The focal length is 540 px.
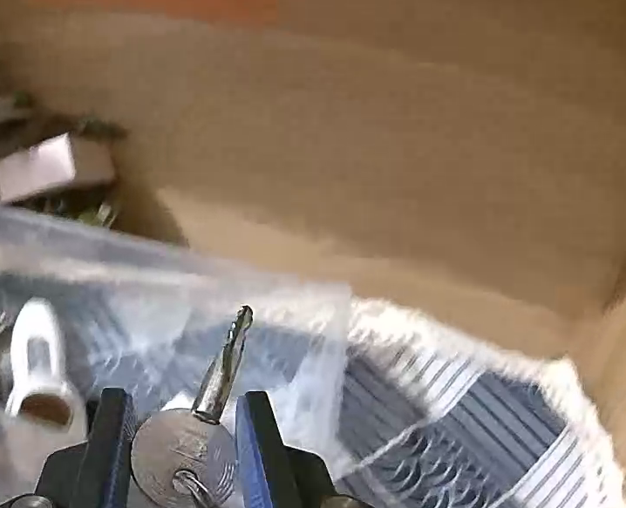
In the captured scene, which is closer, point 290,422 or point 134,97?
point 290,422

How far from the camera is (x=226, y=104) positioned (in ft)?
1.29

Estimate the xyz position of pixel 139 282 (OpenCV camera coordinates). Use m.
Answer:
(-0.122, 0.020, 0.367)

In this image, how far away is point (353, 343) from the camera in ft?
1.27

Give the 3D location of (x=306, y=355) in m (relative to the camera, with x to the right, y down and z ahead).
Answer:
(-0.004, 0.069, 0.369)

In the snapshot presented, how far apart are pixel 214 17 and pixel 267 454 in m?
0.34

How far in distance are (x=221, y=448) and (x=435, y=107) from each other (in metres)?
0.31

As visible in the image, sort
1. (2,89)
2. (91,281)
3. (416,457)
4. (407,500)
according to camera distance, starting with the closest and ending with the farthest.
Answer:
1. (407,500)
2. (416,457)
3. (91,281)
4. (2,89)

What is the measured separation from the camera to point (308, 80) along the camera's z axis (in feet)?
1.23

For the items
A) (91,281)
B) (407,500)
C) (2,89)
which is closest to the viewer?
(407,500)

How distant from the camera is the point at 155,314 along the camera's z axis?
368 mm

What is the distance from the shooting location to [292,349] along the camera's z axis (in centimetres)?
37.0

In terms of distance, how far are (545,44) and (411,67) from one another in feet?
0.33

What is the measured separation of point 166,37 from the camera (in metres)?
0.37

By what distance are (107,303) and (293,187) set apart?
0.544 feet

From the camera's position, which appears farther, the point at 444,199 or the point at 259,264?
the point at 259,264

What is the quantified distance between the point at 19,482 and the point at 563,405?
357 mm

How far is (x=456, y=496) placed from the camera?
28.7cm

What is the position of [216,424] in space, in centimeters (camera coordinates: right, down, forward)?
(-2.1, 4.0, 11.9)

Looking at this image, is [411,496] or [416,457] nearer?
[411,496]

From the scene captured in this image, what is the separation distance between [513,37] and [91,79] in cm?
32.4

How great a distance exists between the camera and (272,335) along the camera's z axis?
0.38 meters

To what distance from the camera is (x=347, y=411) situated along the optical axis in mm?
333
